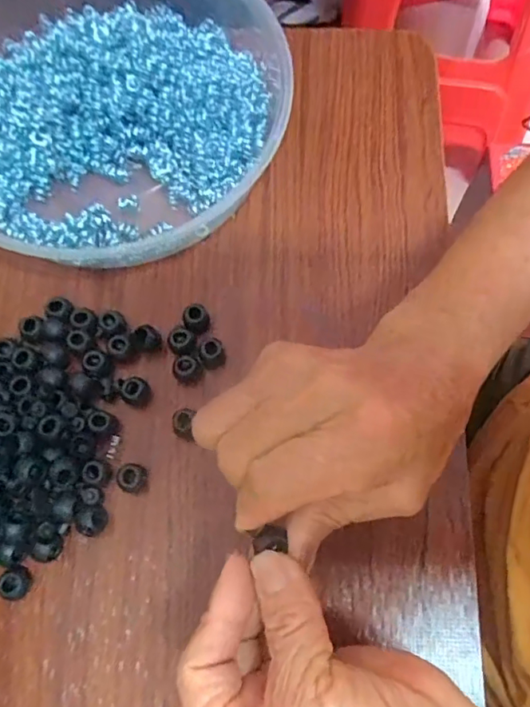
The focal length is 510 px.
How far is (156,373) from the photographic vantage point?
30.1 cm

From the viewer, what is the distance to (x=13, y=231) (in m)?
0.329

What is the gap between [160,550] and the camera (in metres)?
0.271

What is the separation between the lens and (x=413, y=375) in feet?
0.637

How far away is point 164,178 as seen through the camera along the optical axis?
338 millimetres

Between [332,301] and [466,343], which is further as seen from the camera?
[332,301]

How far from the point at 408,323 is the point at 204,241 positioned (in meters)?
0.154

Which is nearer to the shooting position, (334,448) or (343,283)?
(334,448)

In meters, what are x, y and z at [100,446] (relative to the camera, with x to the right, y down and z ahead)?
(-0.088, 0.052, 0.277)

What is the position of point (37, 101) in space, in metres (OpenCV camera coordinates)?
(-0.132, -0.143, 0.326)

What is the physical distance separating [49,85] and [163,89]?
66mm

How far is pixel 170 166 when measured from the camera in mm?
336

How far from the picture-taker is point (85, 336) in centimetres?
29.7

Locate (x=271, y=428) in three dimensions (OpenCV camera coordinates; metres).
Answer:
(0.003, 0.027, 0.176)

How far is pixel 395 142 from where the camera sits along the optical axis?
0.355 meters

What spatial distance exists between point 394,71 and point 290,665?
1.208 feet

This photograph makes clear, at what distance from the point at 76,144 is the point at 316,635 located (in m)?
0.310

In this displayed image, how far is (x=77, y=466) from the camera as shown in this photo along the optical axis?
0.265m

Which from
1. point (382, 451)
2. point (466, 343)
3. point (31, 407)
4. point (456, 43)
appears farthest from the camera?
point (456, 43)

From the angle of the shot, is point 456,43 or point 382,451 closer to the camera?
point 382,451

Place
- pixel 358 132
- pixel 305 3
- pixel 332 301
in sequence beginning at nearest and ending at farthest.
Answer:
pixel 332 301, pixel 358 132, pixel 305 3

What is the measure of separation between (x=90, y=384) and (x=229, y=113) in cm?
18.1

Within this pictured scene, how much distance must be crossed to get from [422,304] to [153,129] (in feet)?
0.680
